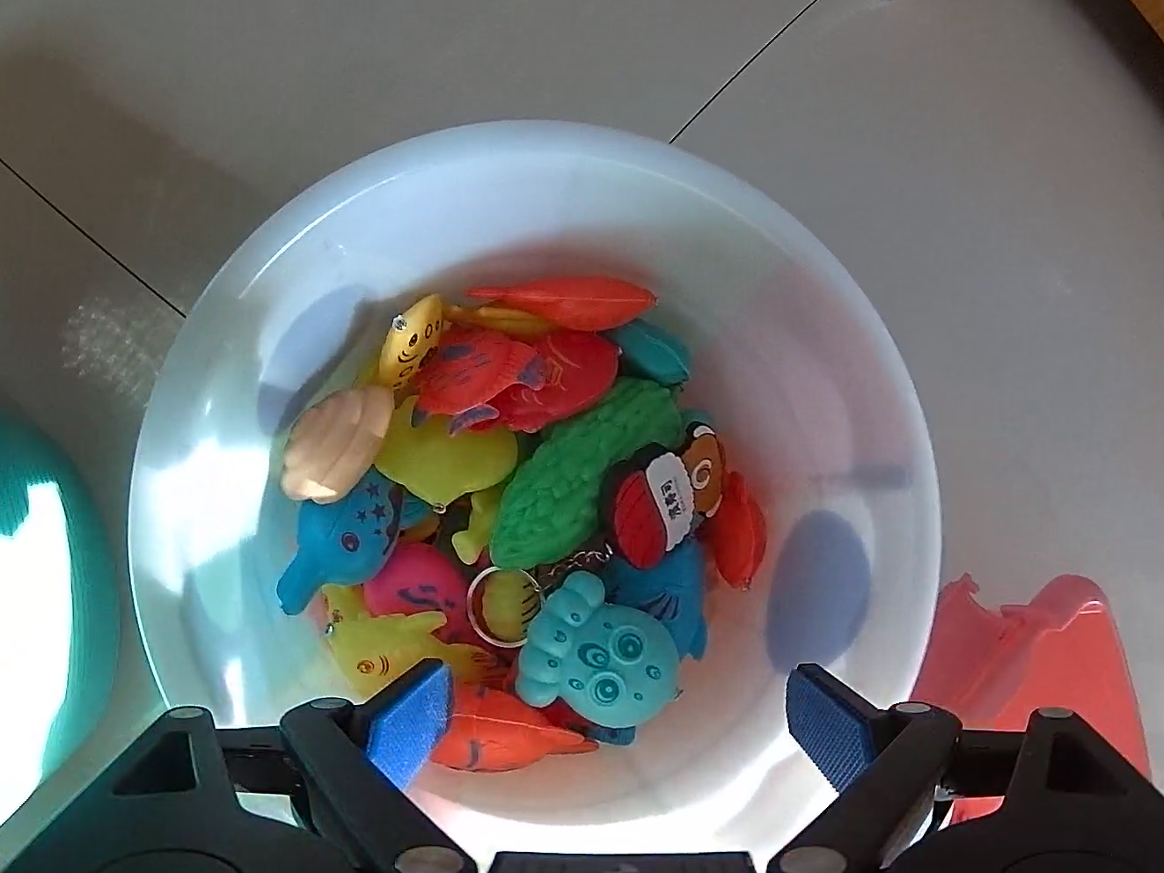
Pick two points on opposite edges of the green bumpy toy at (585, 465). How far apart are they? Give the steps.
Actual size ≈ 6.9 cm
Opposite edges: (494, 562), (663, 384)
Size in the image = √((663 - 494)² + (562 - 384)²) = 245 px
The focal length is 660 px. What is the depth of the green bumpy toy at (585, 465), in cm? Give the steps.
Distance = focal length × actual size / size in the image = 660 × 6.9 / 245 = 18.6 cm
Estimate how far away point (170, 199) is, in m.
0.249
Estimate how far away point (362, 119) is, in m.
0.279
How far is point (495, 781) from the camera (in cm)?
16.0
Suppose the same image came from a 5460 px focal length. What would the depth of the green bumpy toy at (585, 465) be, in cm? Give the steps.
Distance = focal length × actual size / size in the image = 5460 × 6.9 / 245 = 153.8 cm
